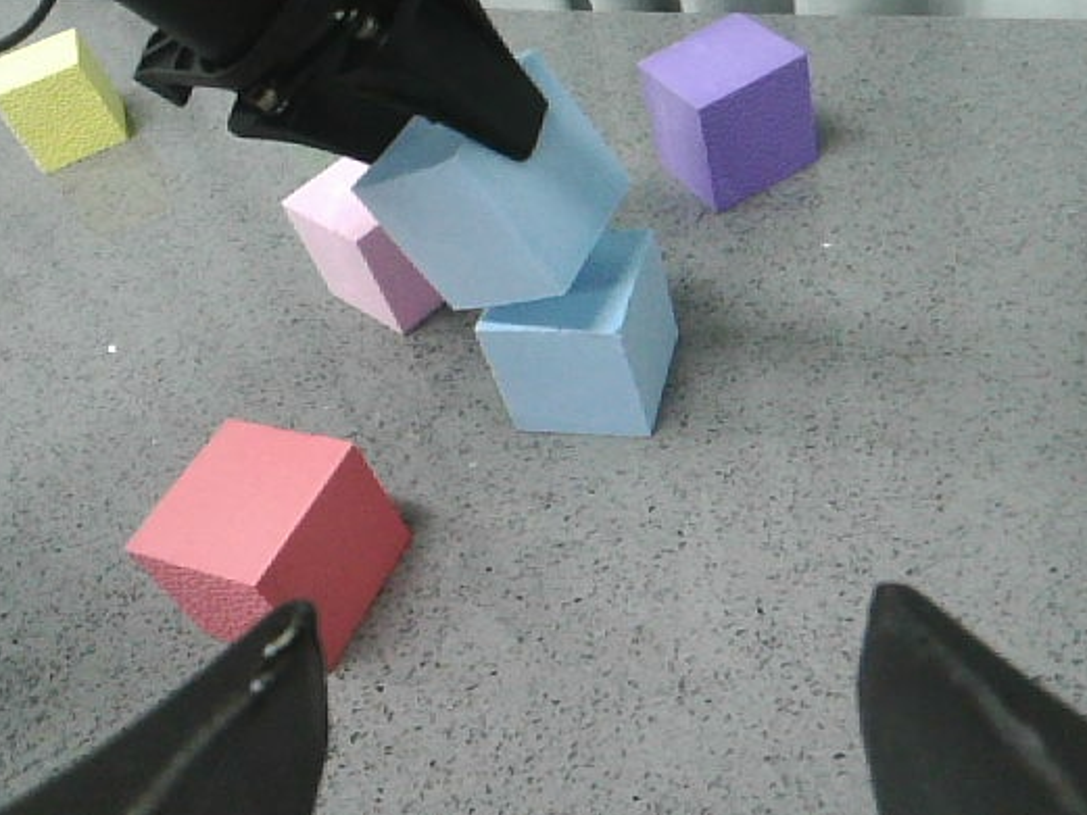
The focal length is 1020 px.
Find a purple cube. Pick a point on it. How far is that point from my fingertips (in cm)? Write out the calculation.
Where the fingertips would meet: at (614, 670), depth ≈ 11.7 cm
Purple cube: at (727, 109), depth ≈ 46.9 cm
Ahead = object depth − fingertip depth = 46.9 − 11.7 = 35.2 cm
Right of the fingertips ≈ 6.0 cm
Down from the fingertips ≈ -15.9 cm
Distance = √(ahead² + right² + down²) = √(35.2² + 6.0² + (-15.9)²) = 39.1 cm
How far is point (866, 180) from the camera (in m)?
0.496
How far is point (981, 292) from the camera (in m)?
0.428
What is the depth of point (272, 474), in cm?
36.6
